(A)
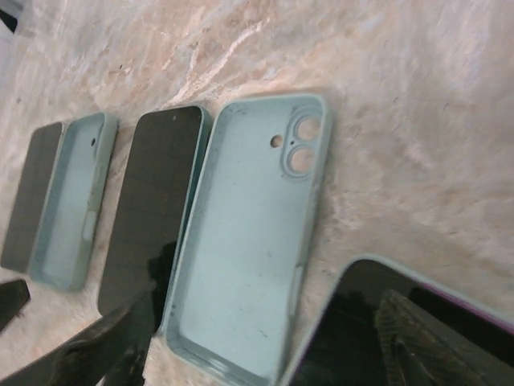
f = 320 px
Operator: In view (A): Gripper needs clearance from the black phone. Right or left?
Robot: Right
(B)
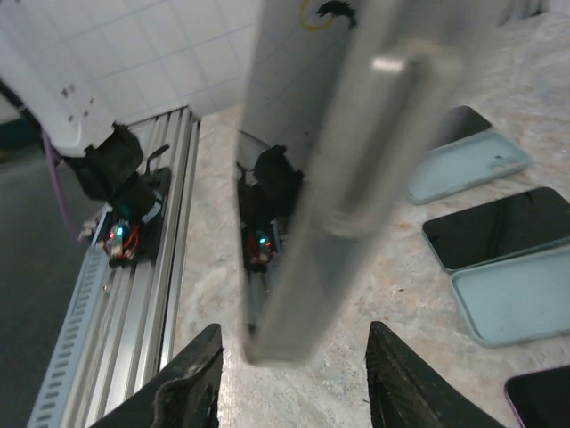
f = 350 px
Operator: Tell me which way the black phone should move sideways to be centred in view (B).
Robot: Left
